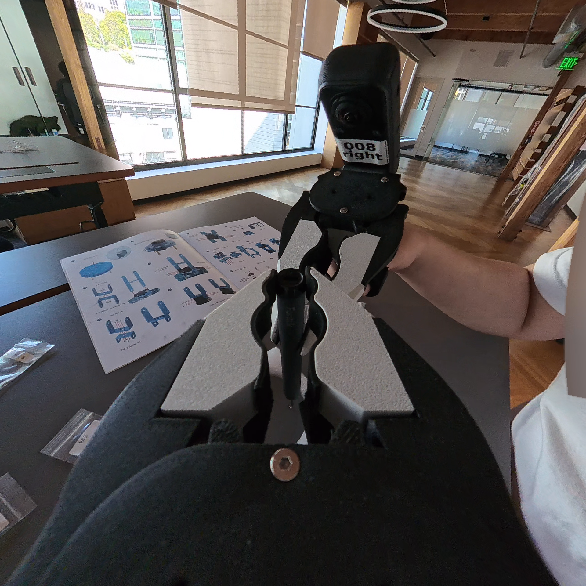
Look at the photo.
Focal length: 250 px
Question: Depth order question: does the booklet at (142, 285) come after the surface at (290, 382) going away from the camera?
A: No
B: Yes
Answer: B

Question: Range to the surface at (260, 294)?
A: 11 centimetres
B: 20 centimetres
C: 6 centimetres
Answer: A

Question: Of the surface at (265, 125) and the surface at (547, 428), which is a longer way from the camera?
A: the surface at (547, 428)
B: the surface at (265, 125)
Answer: B

